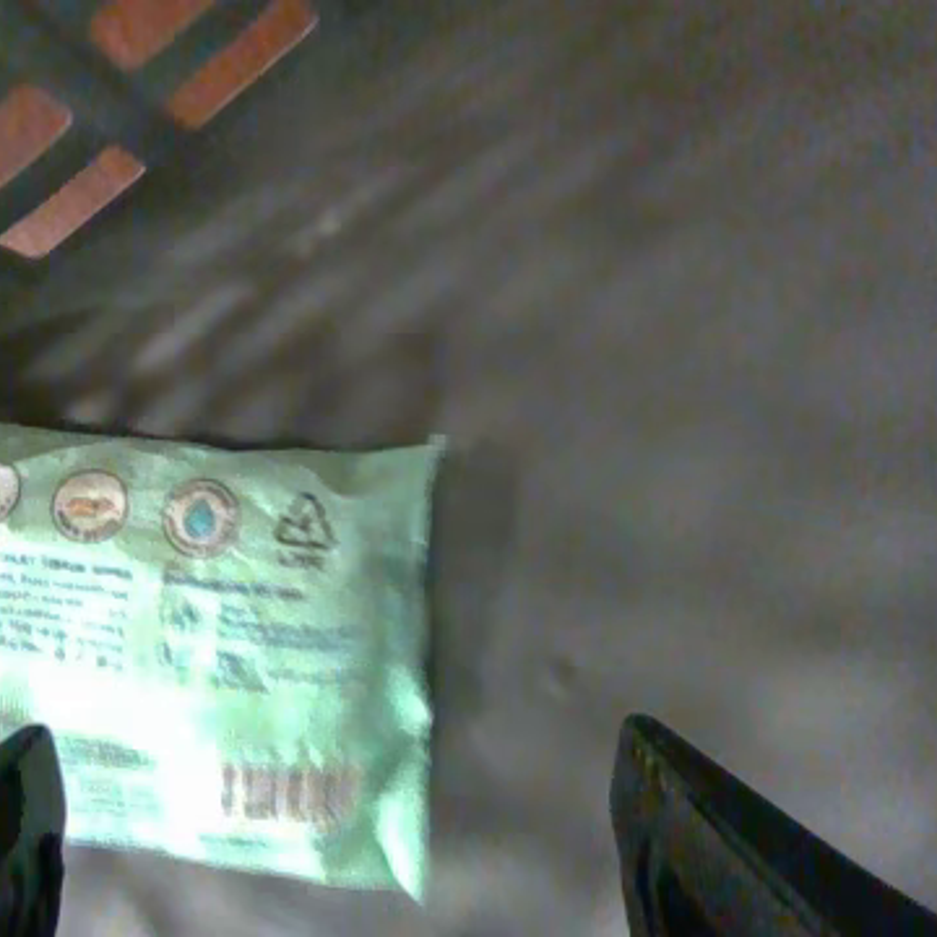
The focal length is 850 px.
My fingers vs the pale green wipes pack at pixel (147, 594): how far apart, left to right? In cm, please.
3.2 left

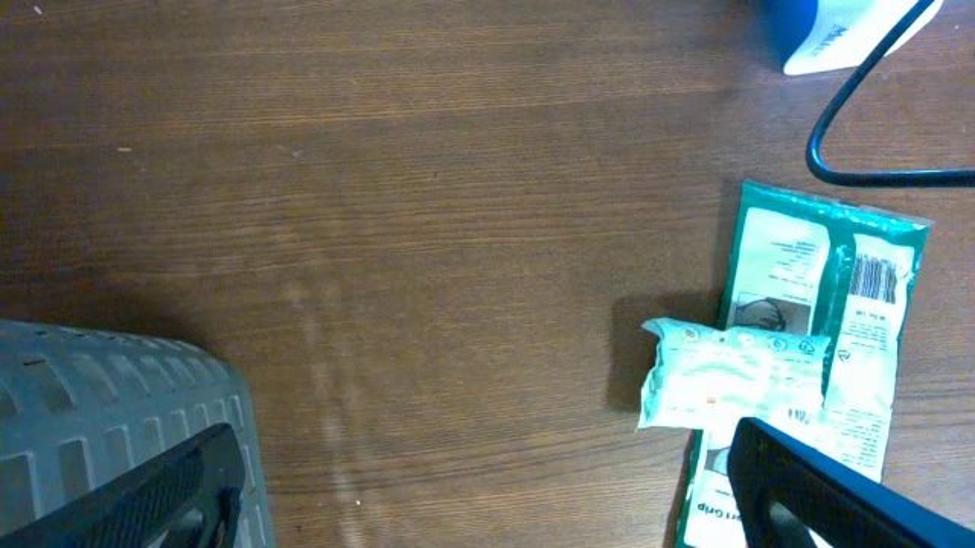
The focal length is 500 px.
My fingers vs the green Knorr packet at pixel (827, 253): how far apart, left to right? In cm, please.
24.6 right

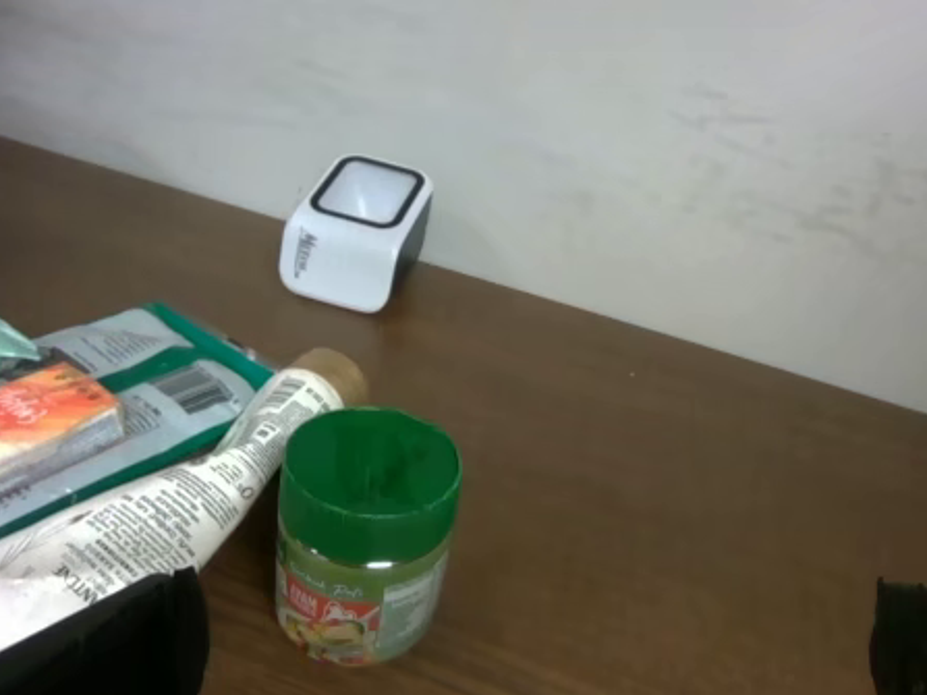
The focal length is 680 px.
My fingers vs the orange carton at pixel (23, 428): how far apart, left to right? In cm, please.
21.8 left

